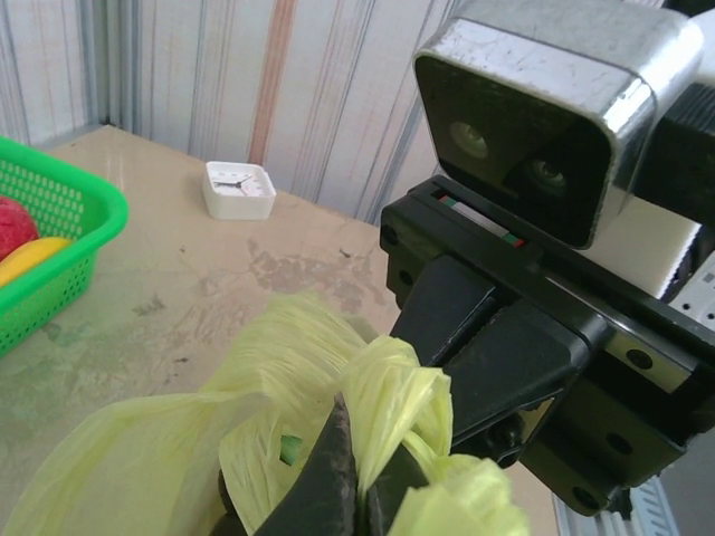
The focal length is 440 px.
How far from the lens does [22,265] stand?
0.36m

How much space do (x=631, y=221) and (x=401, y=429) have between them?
0.242 ft

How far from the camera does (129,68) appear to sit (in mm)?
691

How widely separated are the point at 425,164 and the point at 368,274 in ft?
0.72

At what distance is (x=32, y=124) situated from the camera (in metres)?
0.61

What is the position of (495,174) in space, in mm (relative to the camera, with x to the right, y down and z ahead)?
(31, -20, 94)

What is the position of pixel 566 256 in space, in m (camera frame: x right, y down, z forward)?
(0.058, -0.002, 0.117)

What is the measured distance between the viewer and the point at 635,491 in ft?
1.45

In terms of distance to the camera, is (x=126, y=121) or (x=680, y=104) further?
(x=126, y=121)

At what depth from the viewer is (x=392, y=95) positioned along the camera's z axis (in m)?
0.64

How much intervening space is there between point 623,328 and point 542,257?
26 millimetres

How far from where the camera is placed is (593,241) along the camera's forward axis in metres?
0.09

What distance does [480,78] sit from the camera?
73 mm

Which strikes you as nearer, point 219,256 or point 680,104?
point 680,104

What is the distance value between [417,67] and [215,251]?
488 millimetres

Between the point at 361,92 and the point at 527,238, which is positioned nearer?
the point at 527,238

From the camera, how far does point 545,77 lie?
0.221 feet
